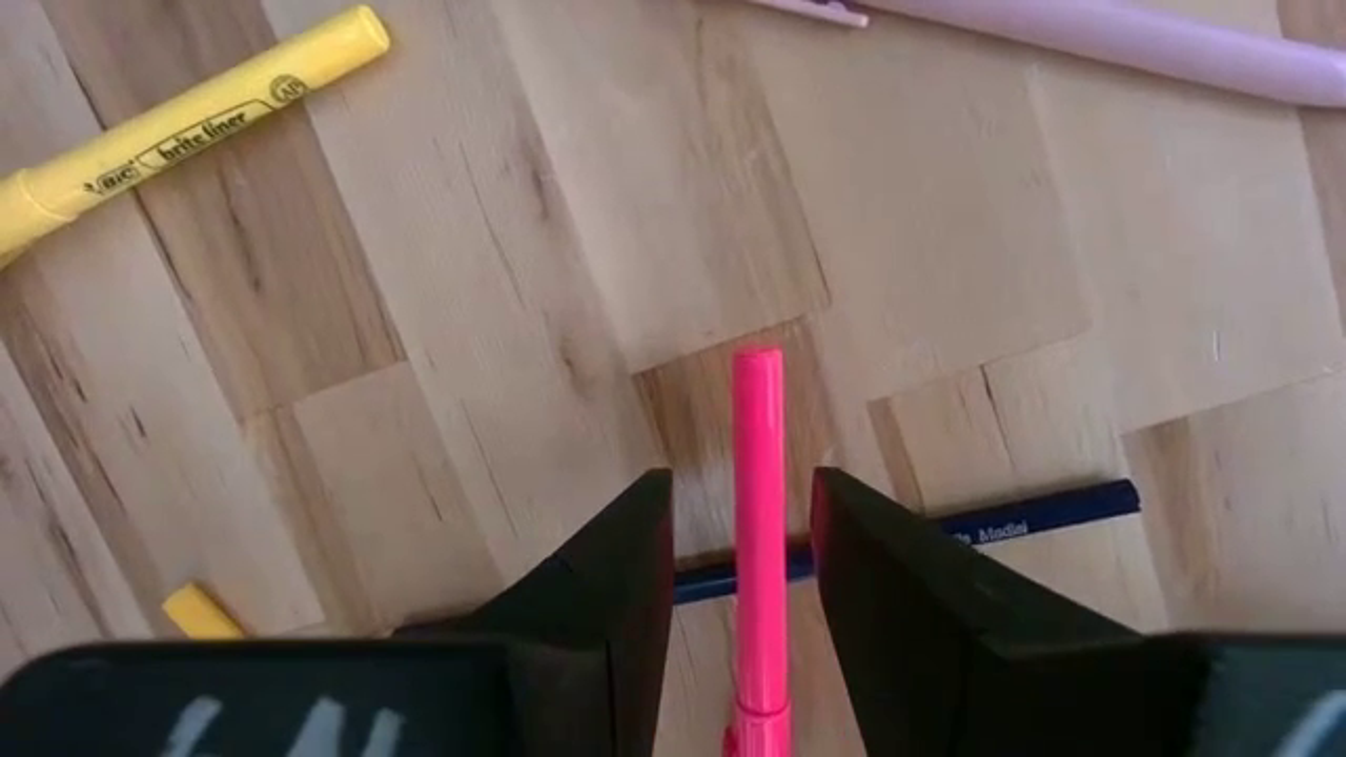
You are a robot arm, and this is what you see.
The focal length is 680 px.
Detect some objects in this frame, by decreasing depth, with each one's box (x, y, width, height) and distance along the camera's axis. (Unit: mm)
- yellow plastic piece: [162, 582, 84, 57], 155 mm
- dark blue pencil: [675, 479, 465, 124], 135 mm
- yellow highlighter: [0, 6, 391, 263], 132 mm

